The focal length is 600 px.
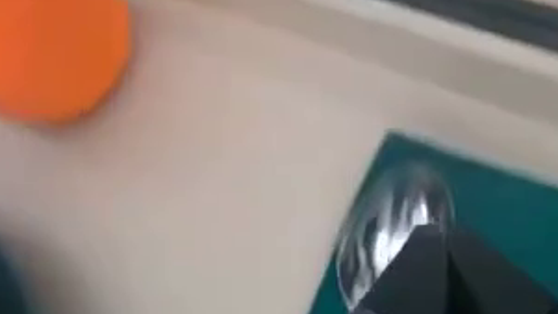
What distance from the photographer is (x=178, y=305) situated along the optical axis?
25.9 cm

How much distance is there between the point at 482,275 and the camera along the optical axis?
81 millimetres

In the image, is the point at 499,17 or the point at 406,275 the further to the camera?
the point at 499,17

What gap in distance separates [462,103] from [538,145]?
0.035 meters

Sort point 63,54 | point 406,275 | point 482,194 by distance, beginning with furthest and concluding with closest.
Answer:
point 63,54 → point 482,194 → point 406,275

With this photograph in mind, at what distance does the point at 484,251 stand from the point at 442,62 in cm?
15.9

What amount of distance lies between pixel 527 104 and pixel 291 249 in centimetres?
11.0

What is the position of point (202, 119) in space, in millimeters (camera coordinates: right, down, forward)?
(-32, -16, 278)

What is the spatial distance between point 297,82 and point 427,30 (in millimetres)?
62

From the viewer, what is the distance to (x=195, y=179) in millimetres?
273

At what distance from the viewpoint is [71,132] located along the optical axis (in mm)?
297

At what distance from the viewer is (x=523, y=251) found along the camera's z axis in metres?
0.205

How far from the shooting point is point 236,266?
0.255m

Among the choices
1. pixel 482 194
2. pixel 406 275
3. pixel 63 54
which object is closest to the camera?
pixel 406 275

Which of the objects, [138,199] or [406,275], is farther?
[138,199]

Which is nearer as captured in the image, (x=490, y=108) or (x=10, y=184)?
(x=490, y=108)

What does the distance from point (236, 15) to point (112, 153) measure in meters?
0.085

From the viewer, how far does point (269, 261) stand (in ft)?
0.822

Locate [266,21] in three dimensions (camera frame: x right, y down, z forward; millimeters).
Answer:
(-5, -61, 278)

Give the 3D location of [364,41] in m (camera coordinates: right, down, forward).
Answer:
(0.037, -0.049, 0.254)

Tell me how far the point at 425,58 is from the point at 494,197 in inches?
2.55

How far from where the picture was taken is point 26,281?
0.281 m

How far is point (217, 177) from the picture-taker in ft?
0.884
